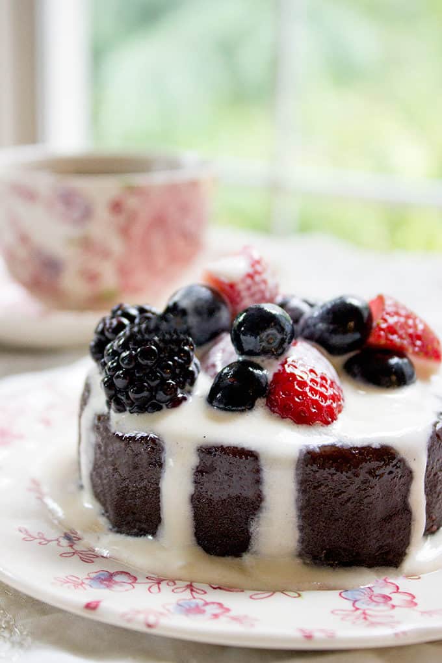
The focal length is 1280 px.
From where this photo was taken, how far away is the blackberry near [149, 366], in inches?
10.8 inches

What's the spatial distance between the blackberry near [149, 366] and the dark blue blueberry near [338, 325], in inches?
1.8 inches

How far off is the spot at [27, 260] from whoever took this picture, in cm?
39.6 centimetres

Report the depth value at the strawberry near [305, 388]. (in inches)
10.8 inches

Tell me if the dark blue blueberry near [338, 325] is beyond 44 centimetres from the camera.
no

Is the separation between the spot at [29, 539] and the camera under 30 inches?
yes

